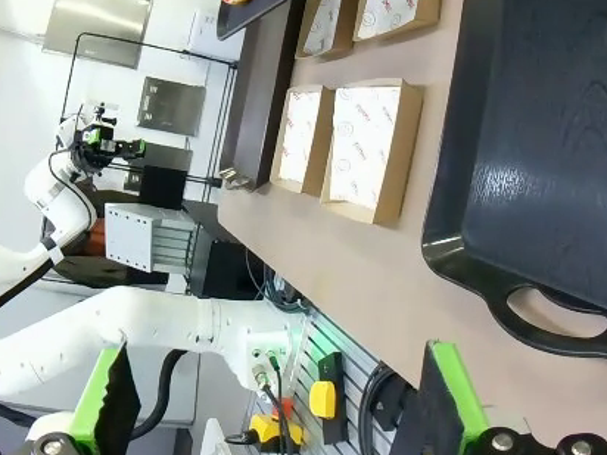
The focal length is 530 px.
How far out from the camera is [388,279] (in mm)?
524

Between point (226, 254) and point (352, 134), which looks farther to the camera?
point (226, 254)

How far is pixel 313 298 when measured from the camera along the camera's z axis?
67.3 centimetres

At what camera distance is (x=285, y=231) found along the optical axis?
0.798m

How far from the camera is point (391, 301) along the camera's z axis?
512 mm

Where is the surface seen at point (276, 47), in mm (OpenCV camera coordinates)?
(-47, -325, 930)

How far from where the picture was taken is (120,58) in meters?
4.032

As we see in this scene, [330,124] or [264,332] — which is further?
[264,332]

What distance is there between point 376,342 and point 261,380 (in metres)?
0.547

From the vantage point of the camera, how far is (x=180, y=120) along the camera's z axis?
432.4 centimetres

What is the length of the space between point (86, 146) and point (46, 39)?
3.503 meters

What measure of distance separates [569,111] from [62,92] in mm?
4263

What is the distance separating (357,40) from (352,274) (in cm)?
27.3

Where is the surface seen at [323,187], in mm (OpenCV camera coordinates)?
(27, -52, 704)

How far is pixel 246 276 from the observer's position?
1.892m

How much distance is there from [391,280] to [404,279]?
0.083 ft

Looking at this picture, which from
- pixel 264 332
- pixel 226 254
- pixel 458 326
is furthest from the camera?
pixel 226 254

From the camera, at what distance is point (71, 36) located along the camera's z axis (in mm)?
3840

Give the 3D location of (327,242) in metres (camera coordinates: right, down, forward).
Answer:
(0.030, 0.018, 0.661)

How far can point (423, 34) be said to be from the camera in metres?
0.515

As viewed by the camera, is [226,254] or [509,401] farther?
[226,254]

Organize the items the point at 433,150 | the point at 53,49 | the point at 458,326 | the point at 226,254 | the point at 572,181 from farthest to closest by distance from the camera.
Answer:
the point at 53,49
the point at 226,254
the point at 433,150
the point at 458,326
the point at 572,181

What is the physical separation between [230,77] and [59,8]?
5.158 feet
